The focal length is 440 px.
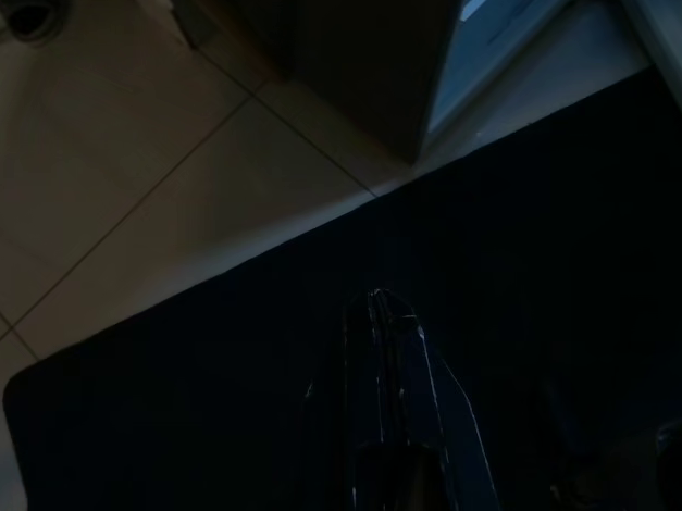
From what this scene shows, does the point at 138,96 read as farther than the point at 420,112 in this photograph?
Yes

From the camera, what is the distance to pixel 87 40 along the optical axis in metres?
0.877

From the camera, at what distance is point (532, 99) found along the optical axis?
0.780 metres

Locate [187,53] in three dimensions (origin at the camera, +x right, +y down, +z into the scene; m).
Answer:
(-0.302, -0.399, 0.858)

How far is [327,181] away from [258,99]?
218 mm

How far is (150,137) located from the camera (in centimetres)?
83.4

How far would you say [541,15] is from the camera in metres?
0.707

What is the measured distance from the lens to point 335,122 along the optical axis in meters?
0.804

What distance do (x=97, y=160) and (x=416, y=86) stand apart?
2.087 ft

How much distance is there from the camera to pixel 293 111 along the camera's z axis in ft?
2.691

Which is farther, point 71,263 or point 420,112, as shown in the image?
point 71,263

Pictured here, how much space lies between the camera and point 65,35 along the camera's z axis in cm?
88.5

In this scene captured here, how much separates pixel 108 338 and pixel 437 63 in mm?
689

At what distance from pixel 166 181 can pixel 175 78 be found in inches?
8.24

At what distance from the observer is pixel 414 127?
2.044 feet

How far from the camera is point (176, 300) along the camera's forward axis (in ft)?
2.517

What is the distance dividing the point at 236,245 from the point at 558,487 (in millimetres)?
619

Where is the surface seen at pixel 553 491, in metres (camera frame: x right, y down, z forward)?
(0.303, 0.337, 0.611)

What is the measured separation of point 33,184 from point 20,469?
0.509m

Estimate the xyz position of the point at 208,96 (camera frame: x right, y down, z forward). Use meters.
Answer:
(-0.254, -0.308, 0.840)
